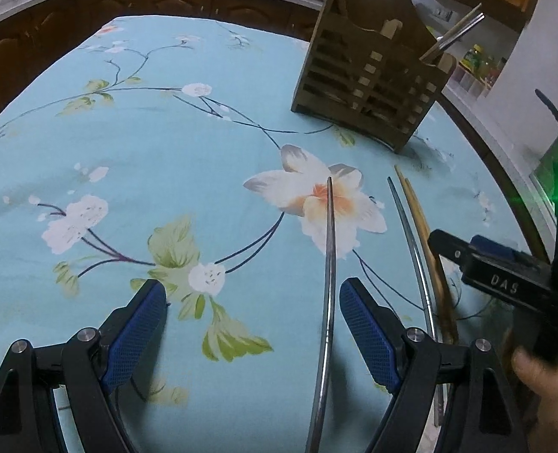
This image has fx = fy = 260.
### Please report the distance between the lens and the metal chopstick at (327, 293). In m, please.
Around 0.154 meters.

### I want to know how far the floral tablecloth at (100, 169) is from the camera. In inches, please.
It's about 5.8 inches away.

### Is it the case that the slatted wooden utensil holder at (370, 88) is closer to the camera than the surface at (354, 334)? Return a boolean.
false

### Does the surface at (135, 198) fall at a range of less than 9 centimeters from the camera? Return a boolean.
false

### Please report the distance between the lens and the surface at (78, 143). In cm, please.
About 15.3 centimeters.

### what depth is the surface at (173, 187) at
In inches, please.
6.3 inches, roughly.

